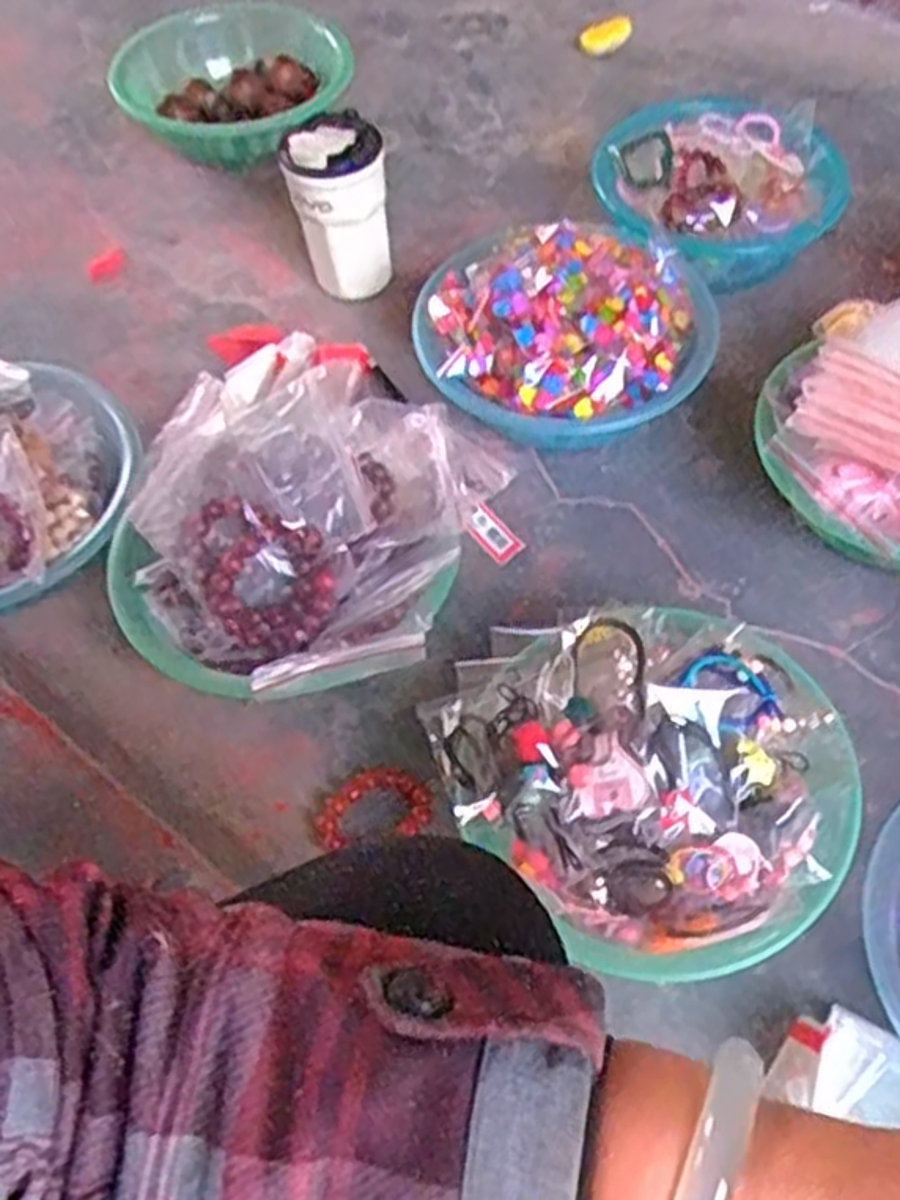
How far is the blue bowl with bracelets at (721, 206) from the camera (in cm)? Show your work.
Endpoints: (594, 192), (852, 192)
Real size ≈ 23.4 cm
Size in the image = 852 - 594 = 258 px
Focal length ≈ 1030 px
Depth = focal length · real size / size in the image = 1030 · 23.4 / 258 = 93.4 cm
